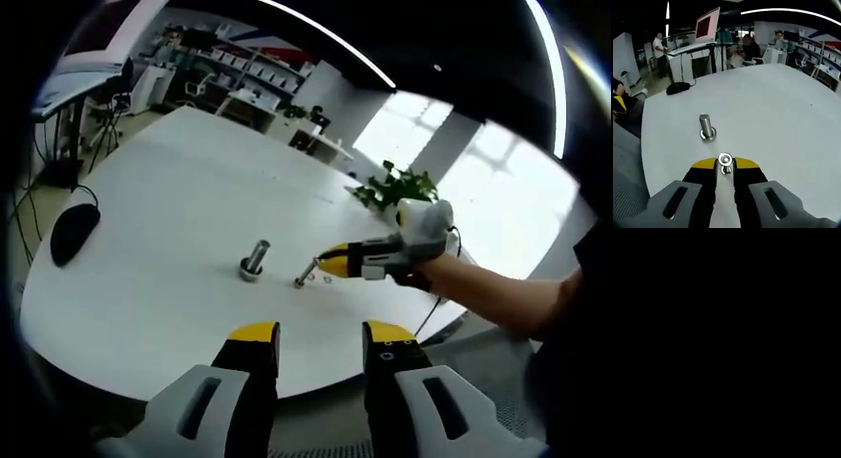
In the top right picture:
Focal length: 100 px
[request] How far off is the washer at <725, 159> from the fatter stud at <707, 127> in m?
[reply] In the real scene, the fatter stud at <707, 127> and the washer at <725, 159> are separated by 0.085 m, point to point.
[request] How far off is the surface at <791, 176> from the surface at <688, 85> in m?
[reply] In the real scene, the surface at <688, 85> and the surface at <791, 176> are separated by 0.469 m, point to point.
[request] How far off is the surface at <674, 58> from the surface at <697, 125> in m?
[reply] In the real scene, the surface at <697, 125> and the surface at <674, 58> are separated by 1.877 m, point to point.
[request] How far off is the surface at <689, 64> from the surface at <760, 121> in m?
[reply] In the real scene, the surface at <760, 121> and the surface at <689, 64> are separated by 1.901 m, point to point.
